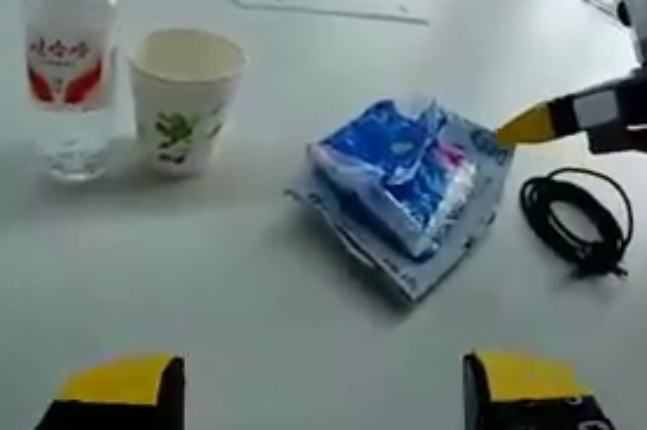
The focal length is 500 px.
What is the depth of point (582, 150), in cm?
51.6
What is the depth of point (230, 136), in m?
0.364
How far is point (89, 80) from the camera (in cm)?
24.3
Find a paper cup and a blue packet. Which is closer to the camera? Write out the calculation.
Paper cup: pixel (183, 134), depth ~ 29.2 cm
Blue packet: pixel (412, 176), depth ~ 33.6 cm
Comparison: 29.2 < 33.6
Closer: paper cup
